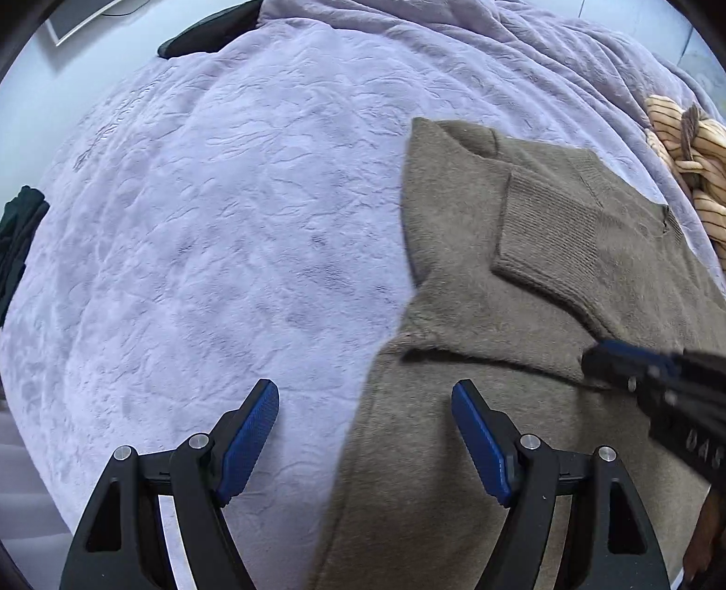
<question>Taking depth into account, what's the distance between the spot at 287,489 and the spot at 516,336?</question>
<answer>135 millimetres</answer>
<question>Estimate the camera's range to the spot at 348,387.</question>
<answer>129 millimetres</answer>
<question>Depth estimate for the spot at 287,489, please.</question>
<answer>109 millimetres</answer>
